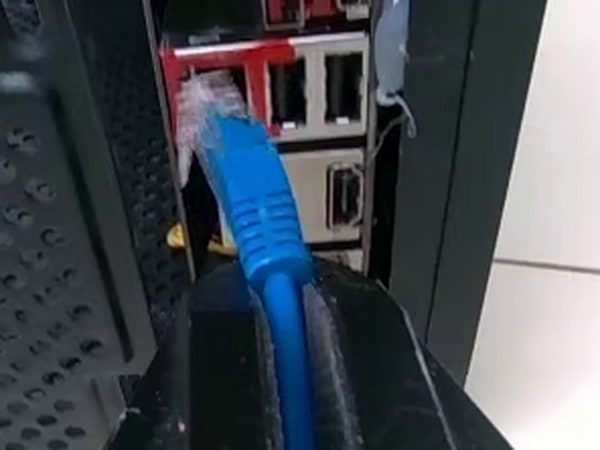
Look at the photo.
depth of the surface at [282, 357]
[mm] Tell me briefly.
It's roughly 76 mm from the lens.

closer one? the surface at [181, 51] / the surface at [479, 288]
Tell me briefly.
The surface at [181, 51] is closest.

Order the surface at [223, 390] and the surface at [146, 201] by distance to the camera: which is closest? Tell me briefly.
It's the surface at [223, 390].

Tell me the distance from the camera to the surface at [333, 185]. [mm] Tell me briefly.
It's roughly 142 mm from the lens.

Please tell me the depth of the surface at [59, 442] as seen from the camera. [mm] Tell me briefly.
Looks like 189 mm.

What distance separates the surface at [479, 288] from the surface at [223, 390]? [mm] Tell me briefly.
I get 104 mm.

